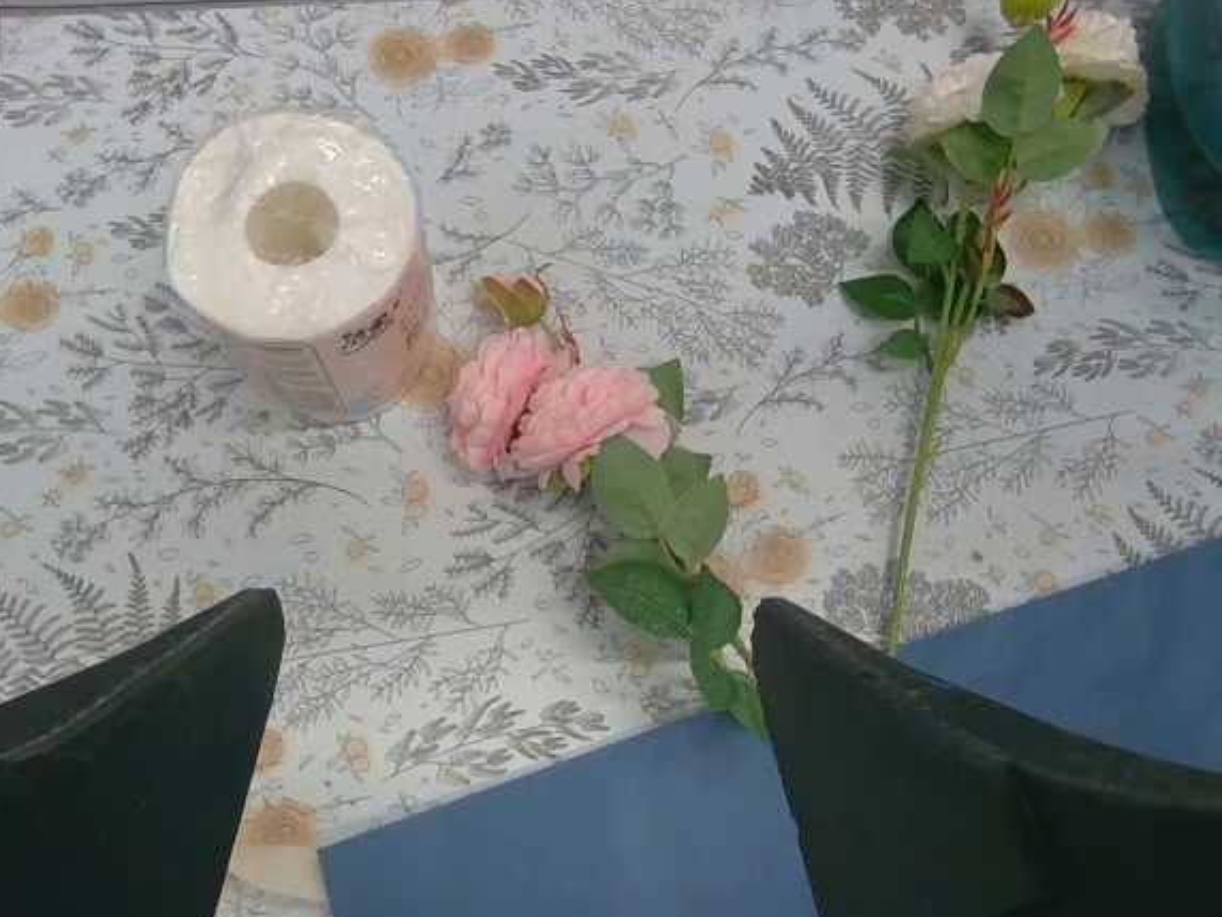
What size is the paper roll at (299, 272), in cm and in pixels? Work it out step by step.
Actual size ≈ 14.0 cm
Edges: (271, 114), (325, 419)
Size in pixels = √((325 − 271)² + (419 − 114)²) = 310 px
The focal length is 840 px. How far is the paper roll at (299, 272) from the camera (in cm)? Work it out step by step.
Depth = focal length × actual size ÷ size in pixels = 840 × 14.0 ÷ 310 = 37.9 cm
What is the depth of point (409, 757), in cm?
40.4
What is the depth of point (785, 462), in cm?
44.3
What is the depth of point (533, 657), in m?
0.417
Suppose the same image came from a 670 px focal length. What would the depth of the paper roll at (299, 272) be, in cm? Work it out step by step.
Depth = focal length × actual size ÷ size in pixels = 670 × 14.0 ÷ 310 = 30.3 cm
